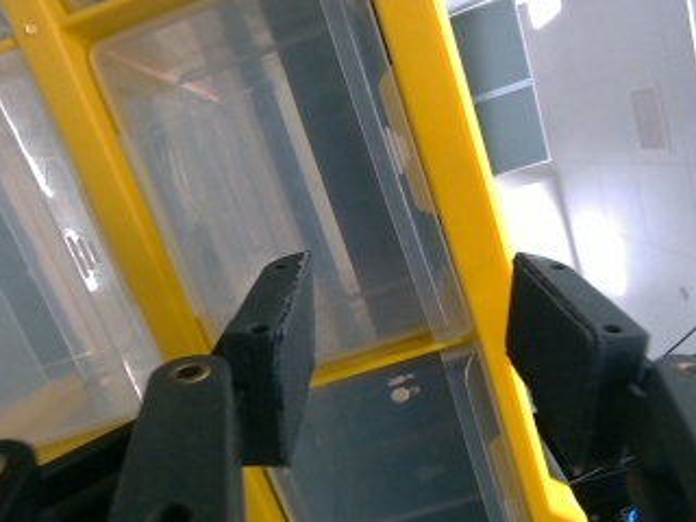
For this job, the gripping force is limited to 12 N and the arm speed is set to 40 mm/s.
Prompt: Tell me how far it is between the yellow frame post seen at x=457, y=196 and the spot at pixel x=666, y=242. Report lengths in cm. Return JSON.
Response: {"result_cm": 242.6}

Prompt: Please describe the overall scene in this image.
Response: Two black gripper fingers are positioned on either side of a yellow post belonging to a frame that holds transparent plastic containers. The view is tilted, and a pale ceiling with bright lights is visible on the right.

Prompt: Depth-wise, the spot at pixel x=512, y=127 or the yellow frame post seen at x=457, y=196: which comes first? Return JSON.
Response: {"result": "yellow frame post seen at x=457, y=196"}

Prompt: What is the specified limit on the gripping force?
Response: 12 N

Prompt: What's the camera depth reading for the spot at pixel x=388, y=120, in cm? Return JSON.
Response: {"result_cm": 13.0}

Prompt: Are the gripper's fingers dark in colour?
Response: Yes, they are black.

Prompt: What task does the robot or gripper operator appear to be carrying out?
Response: The gripper appears to be approaching or grasping part of a rack that holds clear containers.

